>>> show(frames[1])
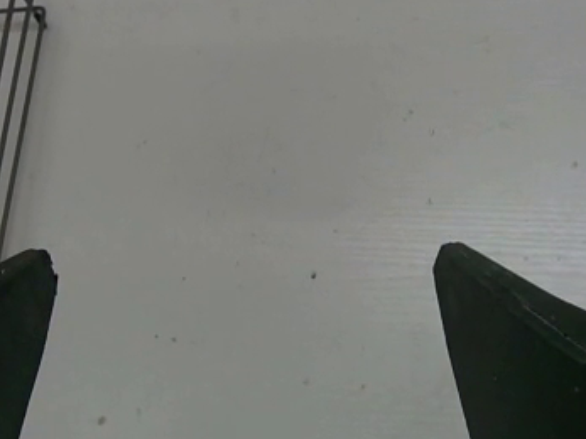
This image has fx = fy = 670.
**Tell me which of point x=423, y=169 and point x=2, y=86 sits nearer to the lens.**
Point x=423, y=169.

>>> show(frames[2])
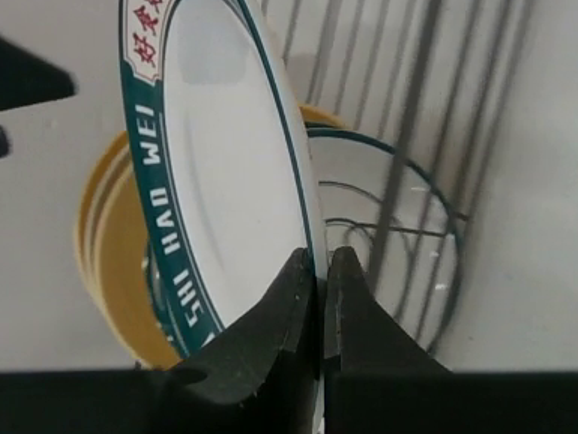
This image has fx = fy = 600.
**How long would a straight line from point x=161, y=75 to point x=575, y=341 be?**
About 246 millimetres.

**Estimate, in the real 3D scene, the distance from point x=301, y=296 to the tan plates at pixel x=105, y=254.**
About 270 millimetres.

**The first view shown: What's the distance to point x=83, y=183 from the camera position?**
About 448 millimetres.

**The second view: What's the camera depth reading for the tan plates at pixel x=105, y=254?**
About 356 millimetres.

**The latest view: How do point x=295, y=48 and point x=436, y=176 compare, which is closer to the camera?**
Point x=436, y=176.

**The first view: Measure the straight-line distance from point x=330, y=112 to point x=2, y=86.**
About 244 millimetres.

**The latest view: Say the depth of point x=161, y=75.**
About 236 millimetres.

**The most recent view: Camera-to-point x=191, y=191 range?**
About 248 millimetres.

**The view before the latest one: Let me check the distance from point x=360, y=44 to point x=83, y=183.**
About 208 millimetres.

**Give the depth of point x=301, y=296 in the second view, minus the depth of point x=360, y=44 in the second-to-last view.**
-328 millimetres.

